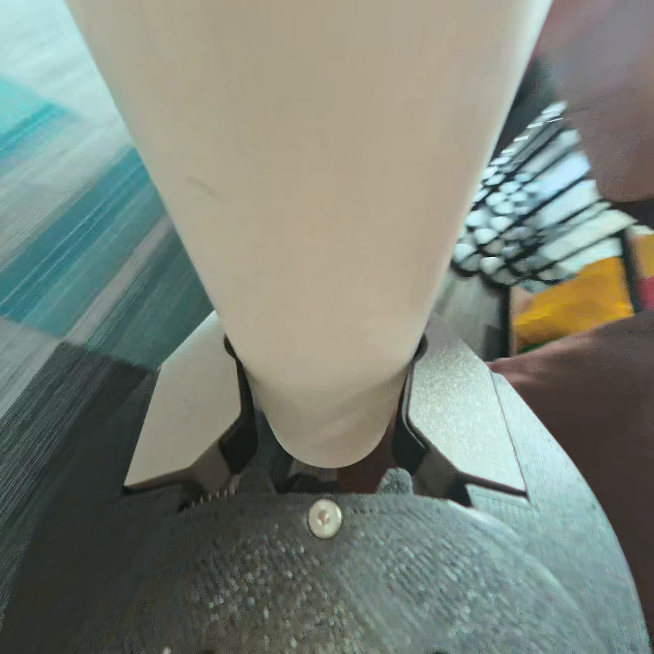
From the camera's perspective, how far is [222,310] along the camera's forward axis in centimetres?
7.6

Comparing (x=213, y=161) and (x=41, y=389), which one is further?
(x=41, y=389)

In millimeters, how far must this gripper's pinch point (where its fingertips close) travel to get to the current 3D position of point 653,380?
247

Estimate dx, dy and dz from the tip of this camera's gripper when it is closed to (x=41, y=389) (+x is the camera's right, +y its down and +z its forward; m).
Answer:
(-0.925, 0.218, 0.737)

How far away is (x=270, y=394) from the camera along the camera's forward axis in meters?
0.099

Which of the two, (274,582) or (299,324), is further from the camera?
(299,324)

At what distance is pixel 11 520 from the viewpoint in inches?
30.24

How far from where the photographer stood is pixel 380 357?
81 millimetres

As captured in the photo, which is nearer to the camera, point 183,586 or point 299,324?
point 183,586

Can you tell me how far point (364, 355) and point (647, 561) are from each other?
0.220 m

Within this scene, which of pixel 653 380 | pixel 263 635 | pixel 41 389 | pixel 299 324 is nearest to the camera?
pixel 263 635

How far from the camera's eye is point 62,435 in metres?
0.869

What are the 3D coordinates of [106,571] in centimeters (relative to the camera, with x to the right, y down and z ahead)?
(-3.8, 4.2, 4.7)

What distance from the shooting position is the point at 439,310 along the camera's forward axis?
1.619 meters

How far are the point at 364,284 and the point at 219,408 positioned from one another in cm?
5.4

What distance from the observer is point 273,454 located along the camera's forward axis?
1.002 meters

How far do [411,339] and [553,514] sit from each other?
4.8 cm

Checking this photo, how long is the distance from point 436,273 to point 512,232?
90.01 inches

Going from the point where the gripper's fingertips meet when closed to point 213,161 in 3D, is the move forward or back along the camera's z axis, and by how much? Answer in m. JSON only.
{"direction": "back", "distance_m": 0.107}

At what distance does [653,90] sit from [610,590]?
259mm

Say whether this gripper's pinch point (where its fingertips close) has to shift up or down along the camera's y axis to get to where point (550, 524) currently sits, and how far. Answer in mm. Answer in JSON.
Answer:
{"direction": "down", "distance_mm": 53}

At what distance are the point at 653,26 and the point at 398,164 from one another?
8.74 inches

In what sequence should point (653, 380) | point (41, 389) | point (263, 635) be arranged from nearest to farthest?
point (263, 635) → point (653, 380) → point (41, 389)

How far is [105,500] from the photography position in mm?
56

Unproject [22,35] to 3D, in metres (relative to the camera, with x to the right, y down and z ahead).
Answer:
(-1.432, -1.372, 1.291)

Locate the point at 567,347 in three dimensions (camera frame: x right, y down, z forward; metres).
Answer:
(0.226, 0.020, 0.257)

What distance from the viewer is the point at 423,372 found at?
3.48 inches
